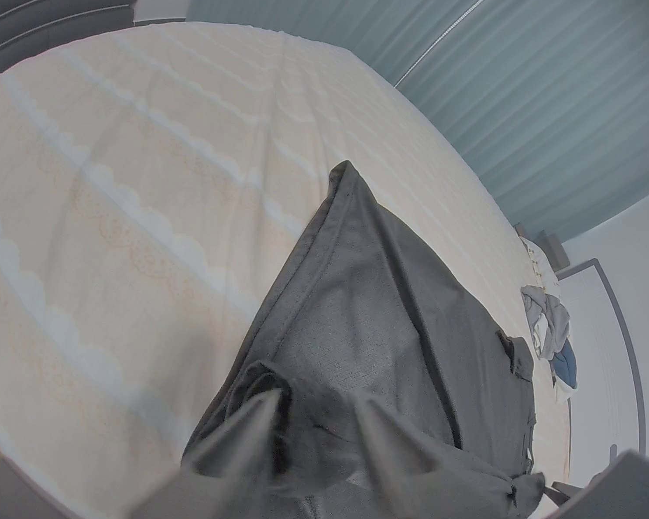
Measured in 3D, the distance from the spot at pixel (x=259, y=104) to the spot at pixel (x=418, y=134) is 0.555 m.
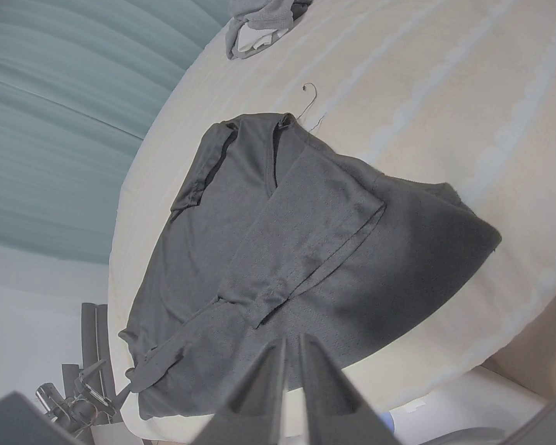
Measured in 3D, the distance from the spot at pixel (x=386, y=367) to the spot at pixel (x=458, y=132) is 0.164 m.
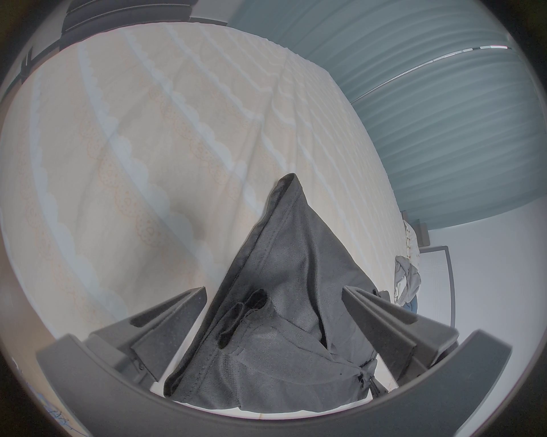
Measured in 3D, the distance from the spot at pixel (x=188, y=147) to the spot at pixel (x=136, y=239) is 0.091 m.
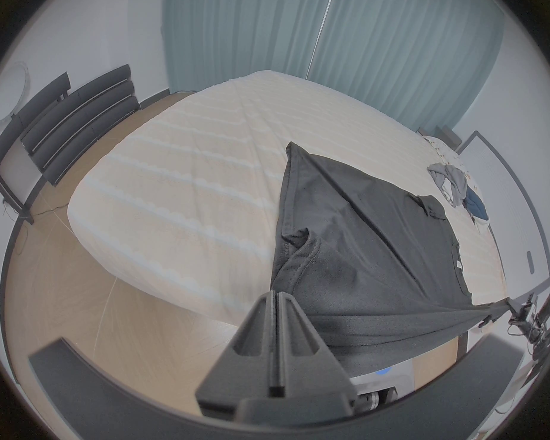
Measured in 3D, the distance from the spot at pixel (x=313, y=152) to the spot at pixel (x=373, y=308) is 0.343 m.
